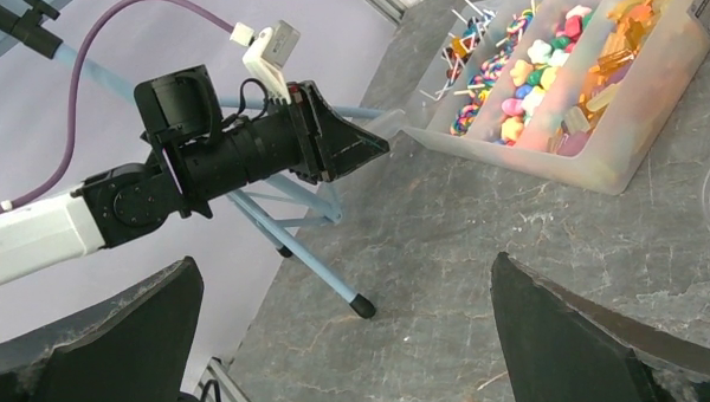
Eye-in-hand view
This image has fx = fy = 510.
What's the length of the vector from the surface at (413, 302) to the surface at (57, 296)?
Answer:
about 21.5 inches
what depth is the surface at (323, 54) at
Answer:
about 37.0 inches
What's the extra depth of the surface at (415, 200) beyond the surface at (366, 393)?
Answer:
about 3.8 inches
